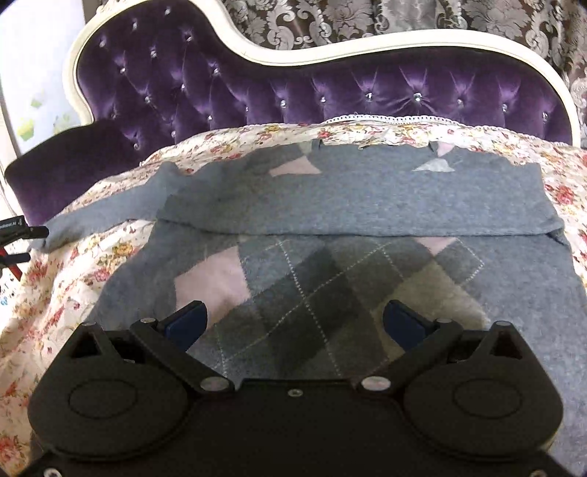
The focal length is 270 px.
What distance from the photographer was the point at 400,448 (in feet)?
0.119

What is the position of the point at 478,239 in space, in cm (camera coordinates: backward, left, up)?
(-15.9, -12.5, 0.2)

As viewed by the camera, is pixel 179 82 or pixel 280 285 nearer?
pixel 280 285

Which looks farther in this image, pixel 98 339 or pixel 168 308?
pixel 168 308

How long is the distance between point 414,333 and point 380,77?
48.3 centimetres

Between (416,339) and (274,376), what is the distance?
0.070 metres

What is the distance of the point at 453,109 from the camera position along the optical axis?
15.53 inches

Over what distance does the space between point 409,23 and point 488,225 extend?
455mm

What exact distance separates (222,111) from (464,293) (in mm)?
602

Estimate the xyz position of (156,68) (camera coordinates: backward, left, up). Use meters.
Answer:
(-0.496, 0.340, 0.415)

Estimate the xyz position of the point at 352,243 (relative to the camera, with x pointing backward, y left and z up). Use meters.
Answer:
(-0.176, -0.036, -0.001)

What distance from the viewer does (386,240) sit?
174 millimetres

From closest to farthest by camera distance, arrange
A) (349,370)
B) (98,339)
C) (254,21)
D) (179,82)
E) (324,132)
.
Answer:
(98,339), (349,370), (324,132), (254,21), (179,82)

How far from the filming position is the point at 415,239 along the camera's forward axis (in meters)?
0.171

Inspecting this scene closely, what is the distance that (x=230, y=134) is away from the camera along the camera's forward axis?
472mm

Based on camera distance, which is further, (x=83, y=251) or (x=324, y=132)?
(x=324, y=132)

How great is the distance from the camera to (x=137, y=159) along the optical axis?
579 millimetres

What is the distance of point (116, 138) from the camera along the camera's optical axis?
1.744 feet

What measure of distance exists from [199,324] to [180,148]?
0.511 m

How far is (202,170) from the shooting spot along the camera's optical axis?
355 millimetres

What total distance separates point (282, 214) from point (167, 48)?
0.583 metres

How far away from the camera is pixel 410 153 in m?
0.295

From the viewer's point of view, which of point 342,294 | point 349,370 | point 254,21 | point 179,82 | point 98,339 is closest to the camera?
point 98,339
